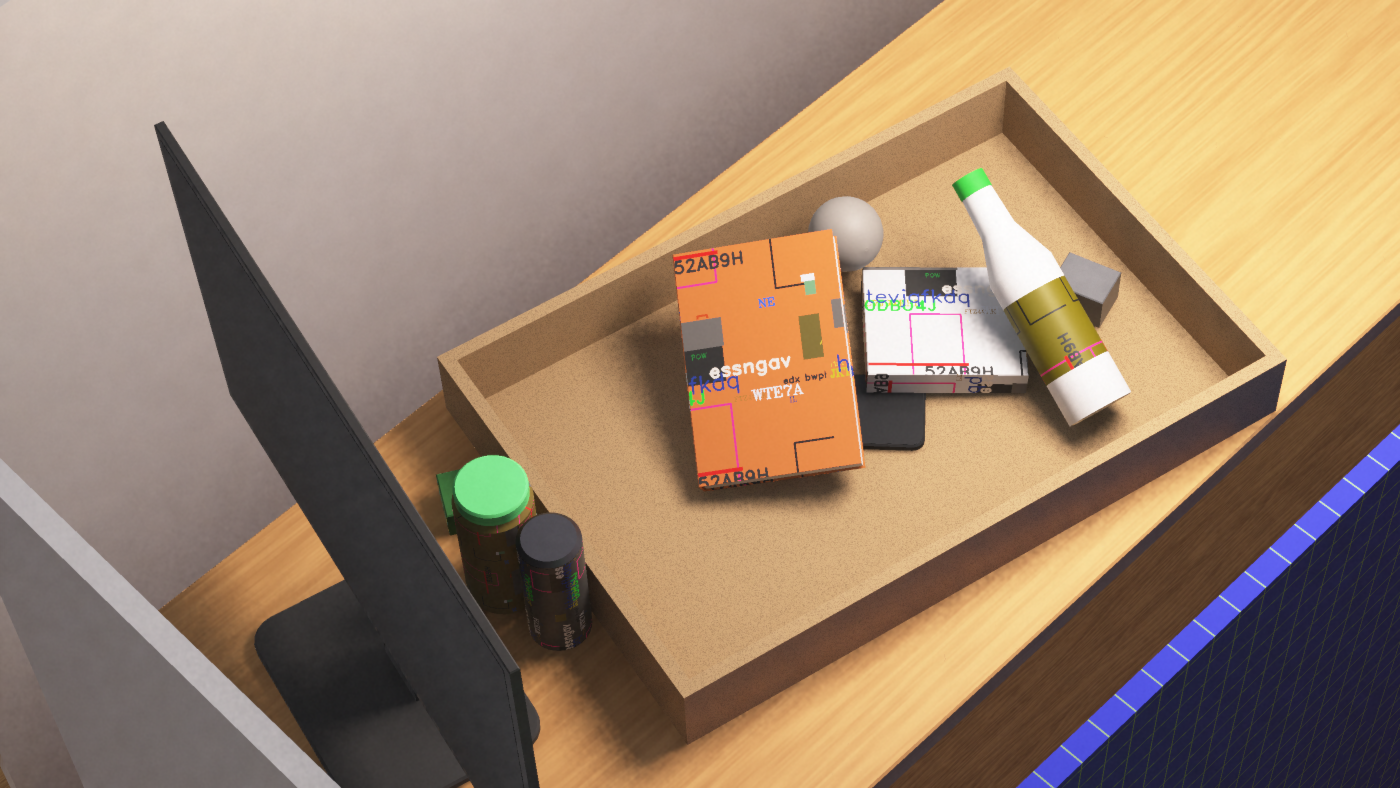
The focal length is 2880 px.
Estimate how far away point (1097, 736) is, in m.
2.05
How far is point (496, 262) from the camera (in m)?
3.11
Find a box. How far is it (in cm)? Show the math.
Position in the image: (938, 333)
Opposite edges: (863, 329), (1013, 329)
Apparent size = 1013 - 863 = 150 px
Real size ≈ 13.1 cm
Distance = focal length · real size / apparent size = 2880 · 13.1 / 150 = 251.5 cm
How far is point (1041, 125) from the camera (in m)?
2.60
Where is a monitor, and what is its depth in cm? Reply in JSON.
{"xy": [400, 607], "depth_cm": 213.2}
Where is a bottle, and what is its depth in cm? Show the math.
Position in the image: (1042, 307)
Opposite edges: (966, 175), (1100, 409)
Apparent size = √((1100 - 966)² + (409 - 175)²) = 270 px
Real size ≈ 23.1 cm
Distance = focal length · real size / apparent size = 2880 · 23.1 / 270 = 246.4 cm
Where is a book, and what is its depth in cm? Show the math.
Position in the image: (768, 361)
Opposite edges: (752, 242), (782, 479)
Apparent size = √((782 - 752)² + (479 - 242)²) = 239 px
Real size ≈ 20.7 cm
Distance = focal length · real size / apparent size = 2880 · 20.7 / 239 = 249.4 cm
